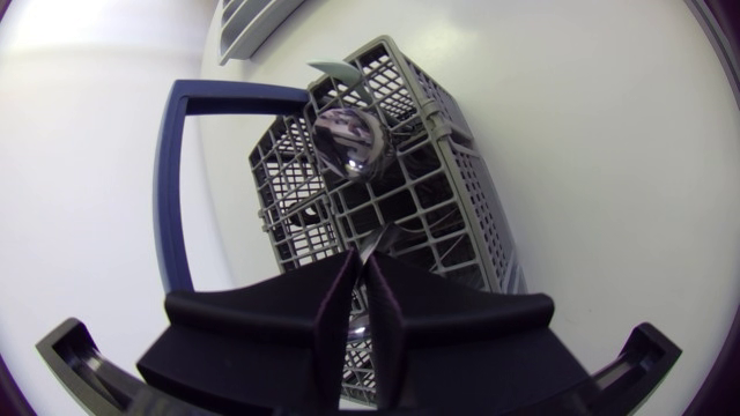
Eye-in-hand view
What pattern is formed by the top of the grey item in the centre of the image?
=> It has an open grid pattern of square and rectangular openings.
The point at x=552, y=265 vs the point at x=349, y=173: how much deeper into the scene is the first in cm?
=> roughly 5.8 cm
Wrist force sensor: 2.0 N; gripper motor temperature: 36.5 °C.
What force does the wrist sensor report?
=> The wrist sensor reports a force of 2.0 N.
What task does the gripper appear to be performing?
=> Handling cutlery at a dishwasher basket
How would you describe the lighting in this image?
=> The scene is brightly lit, with the pale surroundings appearing nearly white.
